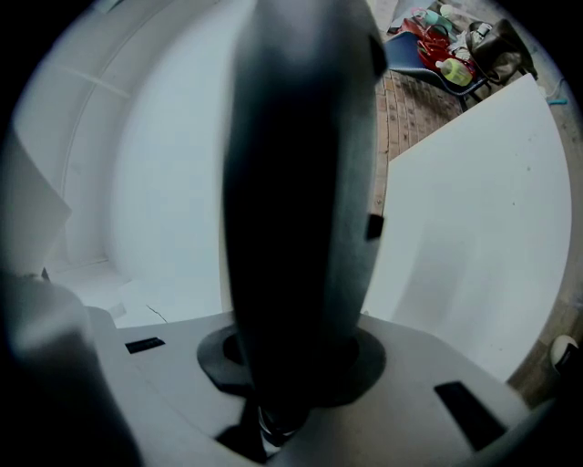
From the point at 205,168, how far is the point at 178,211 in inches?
11.13

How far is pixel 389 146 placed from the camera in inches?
24.89

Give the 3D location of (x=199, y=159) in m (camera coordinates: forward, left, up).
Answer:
(0.620, 0.507, 0.416)

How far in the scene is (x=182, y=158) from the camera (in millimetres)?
622

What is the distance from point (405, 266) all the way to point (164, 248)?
124.4 centimetres

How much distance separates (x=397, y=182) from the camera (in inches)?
21.22

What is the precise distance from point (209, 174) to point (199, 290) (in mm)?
642

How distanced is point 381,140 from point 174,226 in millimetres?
1292

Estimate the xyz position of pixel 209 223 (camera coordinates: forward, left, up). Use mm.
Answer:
(641, 425, 63)

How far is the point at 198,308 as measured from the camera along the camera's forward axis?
2.282 feet

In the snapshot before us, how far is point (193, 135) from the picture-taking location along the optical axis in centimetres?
61.0

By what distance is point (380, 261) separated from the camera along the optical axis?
0.627 m

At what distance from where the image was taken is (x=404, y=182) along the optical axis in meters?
0.486

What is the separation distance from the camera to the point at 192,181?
0.632 metres

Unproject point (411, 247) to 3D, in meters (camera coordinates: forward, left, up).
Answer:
(0.430, -0.443, -0.045)

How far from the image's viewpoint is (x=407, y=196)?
0.469 m

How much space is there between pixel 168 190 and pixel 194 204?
0.232m
